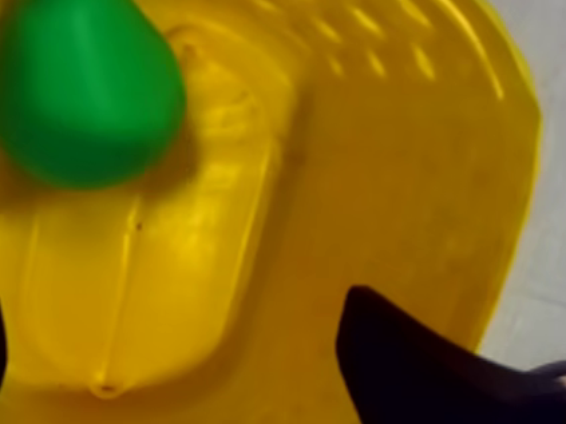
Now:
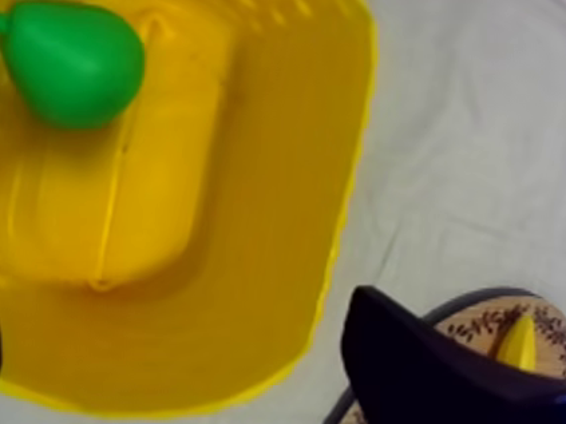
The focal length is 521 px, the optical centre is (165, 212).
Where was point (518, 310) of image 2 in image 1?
out of view
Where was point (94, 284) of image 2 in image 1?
[96, 390]
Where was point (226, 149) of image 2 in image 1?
[277, 226]
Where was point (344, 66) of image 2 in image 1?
[479, 166]
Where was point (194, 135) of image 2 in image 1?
[235, 206]
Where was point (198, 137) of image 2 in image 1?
[240, 208]
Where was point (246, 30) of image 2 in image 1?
[319, 67]
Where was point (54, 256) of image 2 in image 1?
[45, 354]
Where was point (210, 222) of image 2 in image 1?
[249, 317]
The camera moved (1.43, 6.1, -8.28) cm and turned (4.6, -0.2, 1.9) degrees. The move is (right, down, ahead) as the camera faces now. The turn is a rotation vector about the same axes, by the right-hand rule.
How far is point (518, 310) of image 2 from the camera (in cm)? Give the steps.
Match in image 1: out of view, so can't triangulate
Depth by eye ≈ 35.1 cm
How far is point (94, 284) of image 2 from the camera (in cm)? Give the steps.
Match in image 1: (96, 390)
Lens distortion: too large to triangulate
Depth by eye ≈ 31.6 cm
